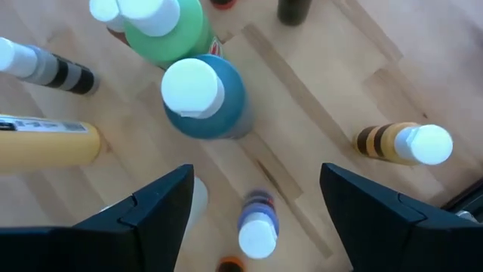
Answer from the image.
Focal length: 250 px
- the blue bottle left-right offset relative to the gripper (millimetres): 27 left
- the blue bottle forward distance from tips along the approach axis (millimetres): 15
- Wrist camera up/down from the gripper's centerline toward the blue bottle: up
